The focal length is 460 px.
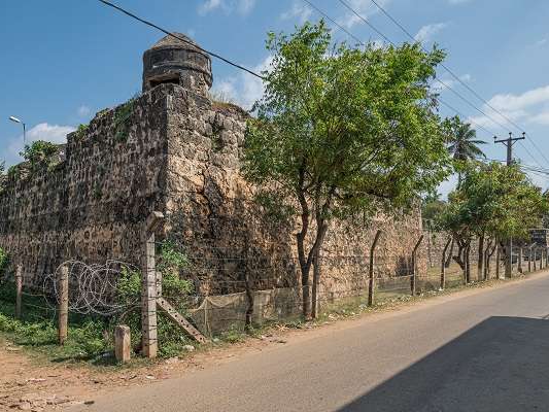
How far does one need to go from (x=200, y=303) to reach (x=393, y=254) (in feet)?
40.7

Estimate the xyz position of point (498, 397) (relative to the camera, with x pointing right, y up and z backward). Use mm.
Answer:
(2551, -2188, -5504)

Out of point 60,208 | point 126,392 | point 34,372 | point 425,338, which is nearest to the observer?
point 126,392

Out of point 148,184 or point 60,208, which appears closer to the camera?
point 148,184

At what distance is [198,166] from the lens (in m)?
10.7

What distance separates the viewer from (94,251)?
1177 centimetres

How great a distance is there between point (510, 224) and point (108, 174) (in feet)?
61.1

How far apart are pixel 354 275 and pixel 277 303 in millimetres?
5995

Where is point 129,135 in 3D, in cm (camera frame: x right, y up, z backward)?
(-358, 174, -1121)

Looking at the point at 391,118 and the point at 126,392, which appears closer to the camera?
the point at 126,392

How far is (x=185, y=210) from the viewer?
10.2m

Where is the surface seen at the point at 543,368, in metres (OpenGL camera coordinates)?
(3.78, -2.29, -6.82)

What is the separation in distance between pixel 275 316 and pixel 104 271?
14.4ft

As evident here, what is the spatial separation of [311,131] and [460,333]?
5128mm

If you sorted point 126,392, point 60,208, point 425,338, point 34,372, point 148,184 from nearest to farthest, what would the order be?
1. point 126,392
2. point 34,372
3. point 425,338
4. point 148,184
5. point 60,208

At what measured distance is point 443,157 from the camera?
457 inches

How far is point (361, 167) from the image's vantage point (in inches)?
437

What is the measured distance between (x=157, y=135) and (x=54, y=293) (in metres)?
6.36

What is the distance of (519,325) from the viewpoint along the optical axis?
1019cm

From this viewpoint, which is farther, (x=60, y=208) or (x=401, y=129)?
(x=60, y=208)

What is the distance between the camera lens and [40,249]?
14.3 meters

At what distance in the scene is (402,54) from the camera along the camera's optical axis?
1071 cm

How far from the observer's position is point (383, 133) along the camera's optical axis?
1050 cm
